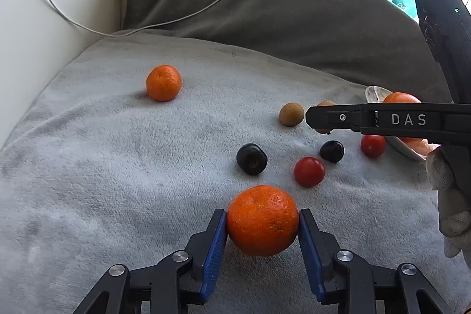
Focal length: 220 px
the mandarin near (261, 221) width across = 4 cm.
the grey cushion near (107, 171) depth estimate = 13 cm.
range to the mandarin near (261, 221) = 10 cm.
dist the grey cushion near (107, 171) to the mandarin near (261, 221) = 11 cm.
